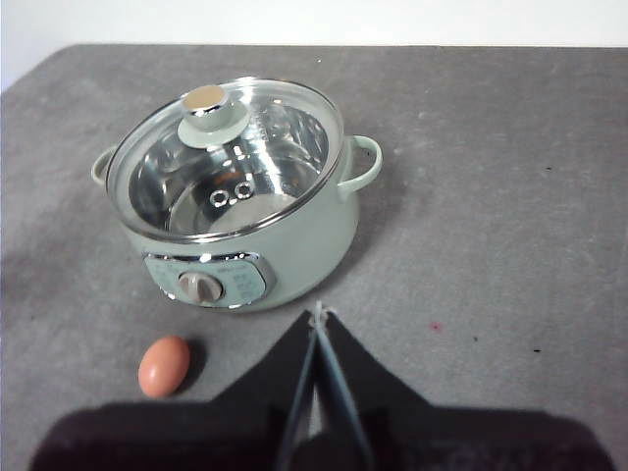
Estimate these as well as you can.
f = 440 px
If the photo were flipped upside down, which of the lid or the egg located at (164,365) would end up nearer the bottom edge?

the lid

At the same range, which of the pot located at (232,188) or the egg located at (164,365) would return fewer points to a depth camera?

the egg

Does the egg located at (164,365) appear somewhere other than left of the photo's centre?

no

